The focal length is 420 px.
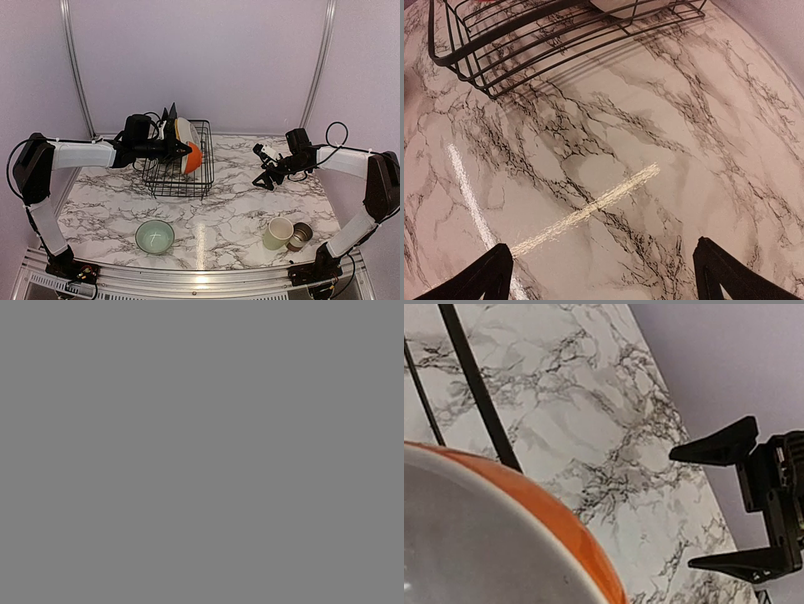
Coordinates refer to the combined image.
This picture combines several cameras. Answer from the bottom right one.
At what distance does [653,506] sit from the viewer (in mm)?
523

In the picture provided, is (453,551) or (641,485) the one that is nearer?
(453,551)

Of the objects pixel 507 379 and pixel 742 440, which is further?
pixel 507 379

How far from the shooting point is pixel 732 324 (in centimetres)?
64.6

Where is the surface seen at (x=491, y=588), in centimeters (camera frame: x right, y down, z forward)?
(-3.9, 4.6, 13.6)

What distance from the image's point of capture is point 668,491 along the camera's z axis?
0.56 meters

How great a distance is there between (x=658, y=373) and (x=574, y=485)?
1.101 feet

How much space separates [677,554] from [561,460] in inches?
8.53

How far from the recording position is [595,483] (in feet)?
1.46

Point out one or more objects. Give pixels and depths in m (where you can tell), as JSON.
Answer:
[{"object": "bowl", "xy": [448, 603], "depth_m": 0.137}, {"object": "black wire dish rack", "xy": [455, 332]}]

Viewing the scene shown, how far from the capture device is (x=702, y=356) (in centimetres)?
68.4

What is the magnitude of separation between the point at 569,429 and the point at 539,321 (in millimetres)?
133

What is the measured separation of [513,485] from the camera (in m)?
0.09

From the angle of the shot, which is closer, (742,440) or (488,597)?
(488,597)

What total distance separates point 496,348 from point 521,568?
30.6 cm

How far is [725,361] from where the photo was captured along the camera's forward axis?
66.7cm

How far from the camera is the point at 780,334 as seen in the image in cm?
61.0

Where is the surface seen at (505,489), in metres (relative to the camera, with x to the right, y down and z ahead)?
(-0.019, 0.007, 0.081)
